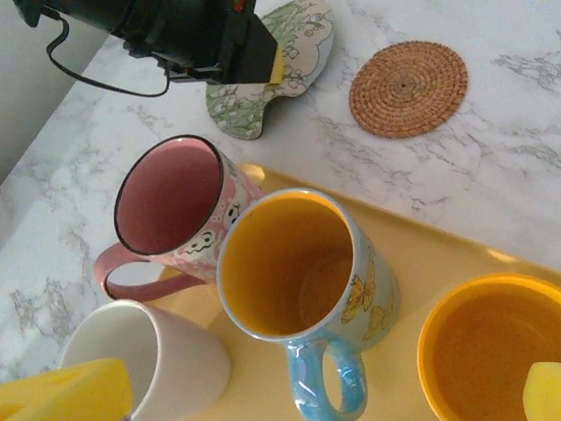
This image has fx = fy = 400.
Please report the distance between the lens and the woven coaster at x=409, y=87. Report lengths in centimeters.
It's 36.6 cm away.
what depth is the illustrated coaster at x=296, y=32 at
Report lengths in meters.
Approximately 0.427 m.
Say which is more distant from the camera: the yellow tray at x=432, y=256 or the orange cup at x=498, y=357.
It's the yellow tray.
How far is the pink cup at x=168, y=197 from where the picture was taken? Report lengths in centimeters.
Somewhere near 29.4 cm.
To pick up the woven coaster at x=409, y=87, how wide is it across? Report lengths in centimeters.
Just about 10.9 cm.
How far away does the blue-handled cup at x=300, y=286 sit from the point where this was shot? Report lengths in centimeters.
I'd say 31.9 cm.
